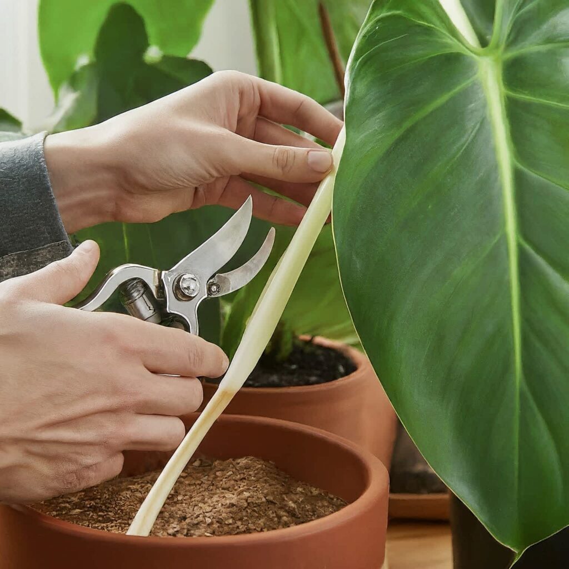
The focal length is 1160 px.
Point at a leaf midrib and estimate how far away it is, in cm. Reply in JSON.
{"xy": [509, 210], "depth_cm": 59.1}
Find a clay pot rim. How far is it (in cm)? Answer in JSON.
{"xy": [258, 538], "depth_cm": 58.6}
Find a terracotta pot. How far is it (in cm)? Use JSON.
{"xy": [328, 405], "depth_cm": 82.3}
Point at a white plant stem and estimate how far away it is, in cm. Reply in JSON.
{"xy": [246, 345], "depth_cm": 64.5}
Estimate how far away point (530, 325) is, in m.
0.577
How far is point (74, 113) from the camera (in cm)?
97.9
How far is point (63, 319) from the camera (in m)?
0.615
